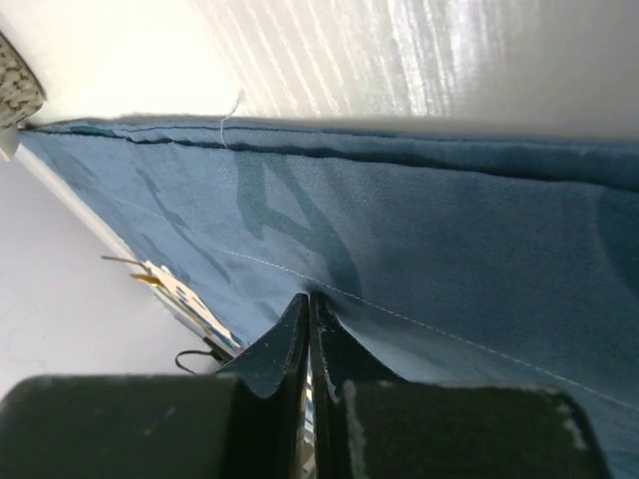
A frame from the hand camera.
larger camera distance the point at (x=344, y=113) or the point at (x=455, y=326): The point at (x=455, y=326).
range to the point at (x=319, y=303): 126 mm.
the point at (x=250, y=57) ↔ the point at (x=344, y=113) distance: 22 mm.
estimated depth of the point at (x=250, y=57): 72 mm.
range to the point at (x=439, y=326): 100 mm.
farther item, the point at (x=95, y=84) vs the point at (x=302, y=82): The point at (x=95, y=84).
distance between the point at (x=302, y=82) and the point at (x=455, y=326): 66 mm.
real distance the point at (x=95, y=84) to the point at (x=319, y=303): 109 mm.
